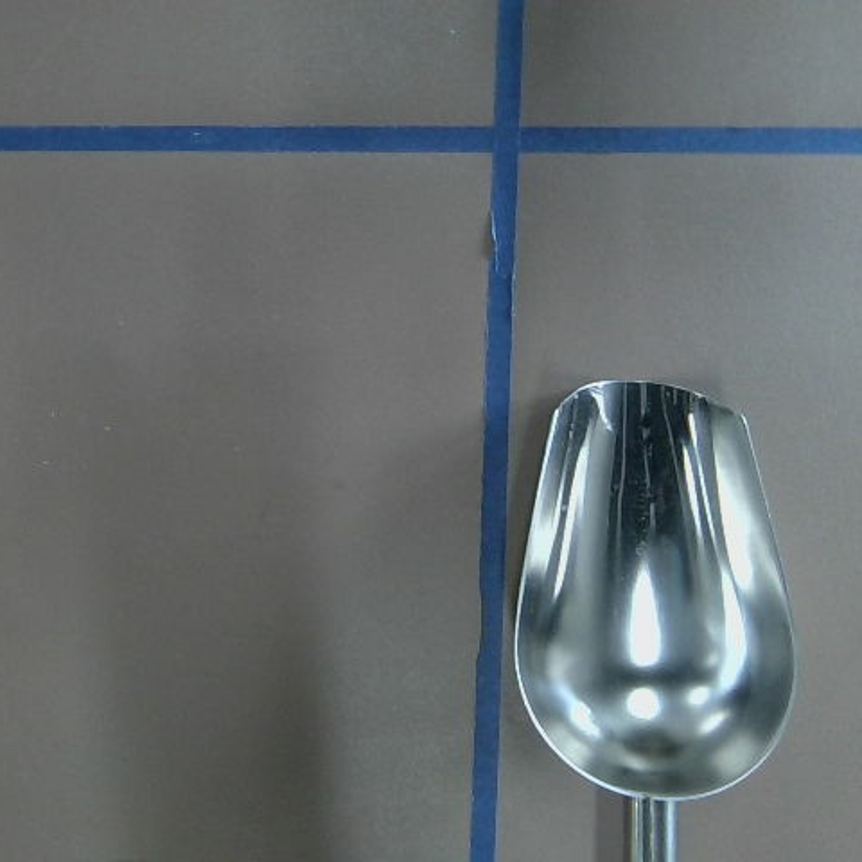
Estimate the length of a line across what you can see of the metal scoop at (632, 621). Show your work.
Real size ≈ 9.9 cm
Opposite edges: (518, 621), (791, 621)
Size in the image = 791 - 518 = 273 px
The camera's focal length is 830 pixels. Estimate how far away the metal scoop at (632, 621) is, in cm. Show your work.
Depth = focal length · real size / size in the image = 830 · 9.9 / 273 = 30.1 cm
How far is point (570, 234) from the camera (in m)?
0.328
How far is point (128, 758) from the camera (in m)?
0.348
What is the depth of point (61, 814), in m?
0.350
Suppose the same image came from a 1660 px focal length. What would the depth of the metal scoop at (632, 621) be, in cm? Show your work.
Depth = focal length · real size / size in the image = 1660 · 9.9 / 273 = 60.2 cm
